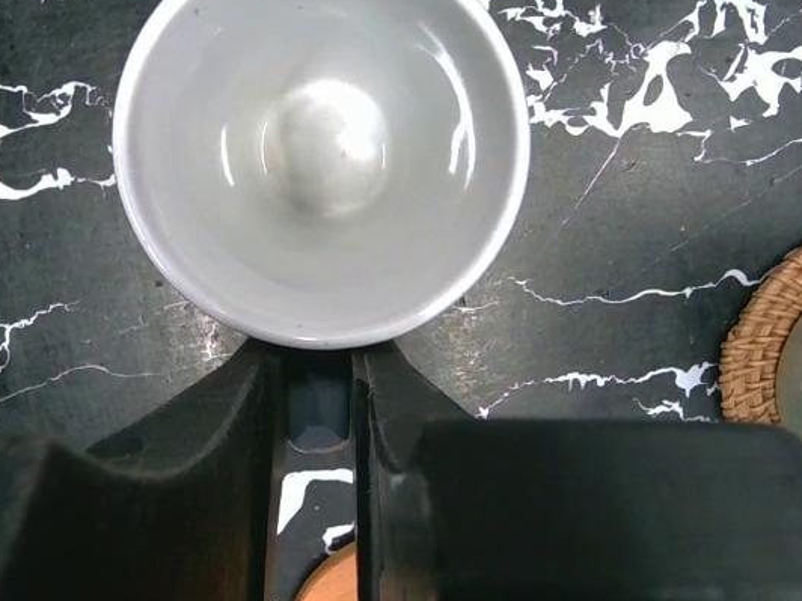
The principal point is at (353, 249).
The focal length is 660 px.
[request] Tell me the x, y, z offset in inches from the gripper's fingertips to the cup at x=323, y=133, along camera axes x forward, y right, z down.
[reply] (-0.6, 0.1, -1.6)
